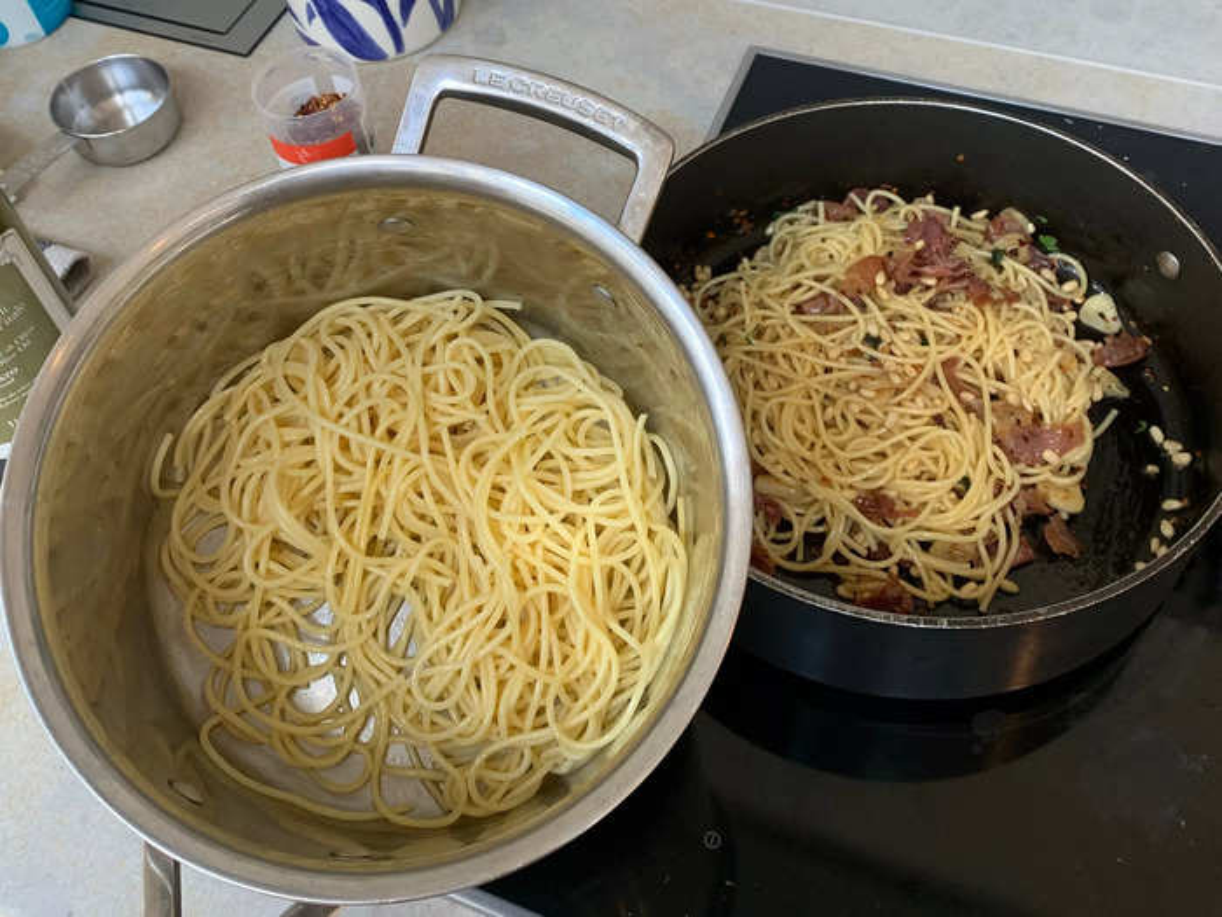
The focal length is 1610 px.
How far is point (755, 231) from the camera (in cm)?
77.7
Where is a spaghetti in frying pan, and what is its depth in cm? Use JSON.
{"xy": [912, 395], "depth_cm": 72.3}
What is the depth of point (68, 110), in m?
0.813
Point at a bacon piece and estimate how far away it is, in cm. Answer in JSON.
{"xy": [1030, 435], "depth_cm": 70.5}
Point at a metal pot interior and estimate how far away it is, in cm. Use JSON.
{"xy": [168, 381], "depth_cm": 63.3}
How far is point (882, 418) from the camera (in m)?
0.718
